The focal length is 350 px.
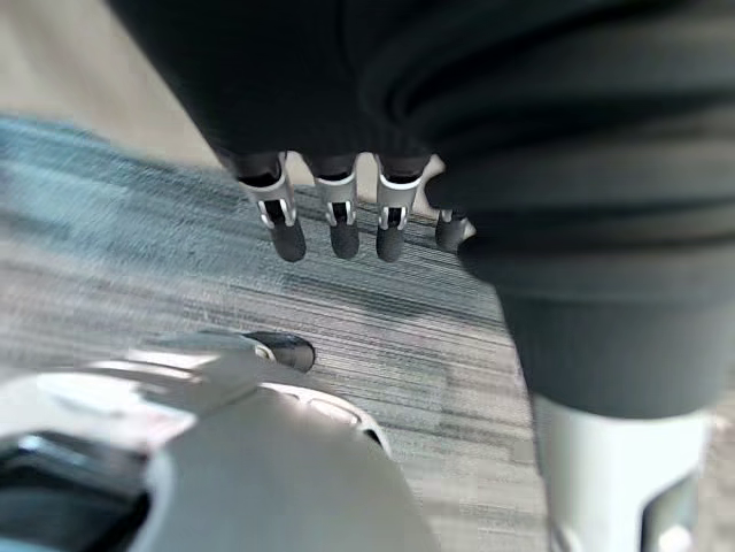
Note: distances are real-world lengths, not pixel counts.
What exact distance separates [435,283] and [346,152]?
51.7 cm

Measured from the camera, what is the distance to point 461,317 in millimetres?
598

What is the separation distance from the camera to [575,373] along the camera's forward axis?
67 millimetres

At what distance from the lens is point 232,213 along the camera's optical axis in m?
0.549

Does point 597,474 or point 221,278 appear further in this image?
point 221,278

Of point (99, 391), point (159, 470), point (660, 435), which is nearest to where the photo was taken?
point (660, 435)

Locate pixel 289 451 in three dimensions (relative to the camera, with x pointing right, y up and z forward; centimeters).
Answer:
(-3.3, -6.2, 13.1)

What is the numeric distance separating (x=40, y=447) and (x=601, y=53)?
0.176m

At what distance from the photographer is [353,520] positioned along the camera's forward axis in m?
0.115

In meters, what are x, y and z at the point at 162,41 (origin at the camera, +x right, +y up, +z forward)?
(-0.038, 0.043, 0.062)

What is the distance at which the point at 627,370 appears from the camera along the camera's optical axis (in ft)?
0.201

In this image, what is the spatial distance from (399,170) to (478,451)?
592 mm

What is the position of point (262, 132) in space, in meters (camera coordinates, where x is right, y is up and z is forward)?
(-0.027, 0.037, 0.083)

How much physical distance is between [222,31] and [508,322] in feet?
0.255

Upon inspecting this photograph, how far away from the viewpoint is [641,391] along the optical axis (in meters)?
0.062

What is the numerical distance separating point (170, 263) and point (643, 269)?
0.594 meters

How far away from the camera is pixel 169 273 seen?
0.528 m

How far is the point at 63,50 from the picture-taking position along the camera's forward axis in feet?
0.755

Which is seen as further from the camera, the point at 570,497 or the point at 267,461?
the point at 267,461

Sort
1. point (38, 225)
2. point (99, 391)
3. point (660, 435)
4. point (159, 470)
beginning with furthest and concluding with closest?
point (38, 225)
point (99, 391)
point (159, 470)
point (660, 435)

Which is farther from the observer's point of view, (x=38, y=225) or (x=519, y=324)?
(x=38, y=225)

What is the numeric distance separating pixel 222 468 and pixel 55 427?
60 mm

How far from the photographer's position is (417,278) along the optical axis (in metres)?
0.589
